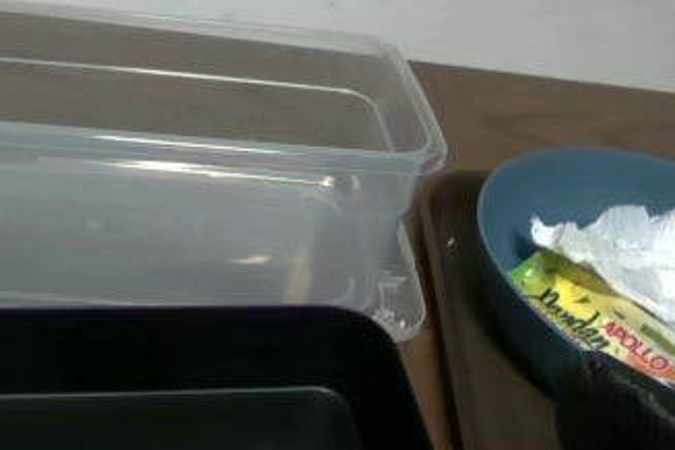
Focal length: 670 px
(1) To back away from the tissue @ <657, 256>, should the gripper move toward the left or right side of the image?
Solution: left
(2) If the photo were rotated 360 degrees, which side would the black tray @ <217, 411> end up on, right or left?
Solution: left
